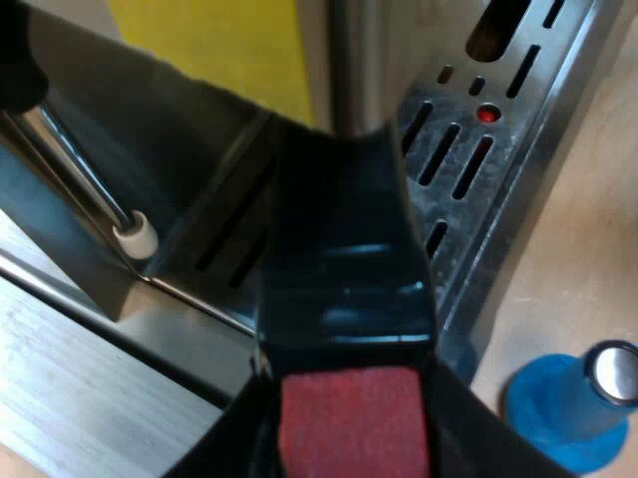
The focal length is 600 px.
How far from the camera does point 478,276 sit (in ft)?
0.803

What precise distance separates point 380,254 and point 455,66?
0.760 ft

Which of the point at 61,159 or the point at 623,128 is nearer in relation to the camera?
the point at 61,159

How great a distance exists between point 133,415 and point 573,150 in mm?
264

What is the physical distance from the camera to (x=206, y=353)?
23.6cm

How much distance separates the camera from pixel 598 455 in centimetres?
24.8

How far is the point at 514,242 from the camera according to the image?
0.841 feet

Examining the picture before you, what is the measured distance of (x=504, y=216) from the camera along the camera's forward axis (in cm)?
25.7

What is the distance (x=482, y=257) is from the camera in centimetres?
24.8

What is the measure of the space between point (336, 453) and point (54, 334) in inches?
7.77

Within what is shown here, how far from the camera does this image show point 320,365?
3.40 inches

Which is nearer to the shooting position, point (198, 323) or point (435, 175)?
point (198, 323)

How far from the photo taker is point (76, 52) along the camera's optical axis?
17.1cm

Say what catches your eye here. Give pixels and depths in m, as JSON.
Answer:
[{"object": "blue tamper", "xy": [573, 403], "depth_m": 0.225}, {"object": "wooden table", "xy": [578, 269], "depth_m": 0.304}, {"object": "handle", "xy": [344, 289], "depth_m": 0.088}]

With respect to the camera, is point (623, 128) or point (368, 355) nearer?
point (368, 355)

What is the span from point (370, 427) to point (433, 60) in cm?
25.2

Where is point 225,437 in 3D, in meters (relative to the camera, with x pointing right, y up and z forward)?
(-0.014, -0.025, 0.083)

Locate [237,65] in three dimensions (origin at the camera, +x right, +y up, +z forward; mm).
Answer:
(-9, 19, 61)
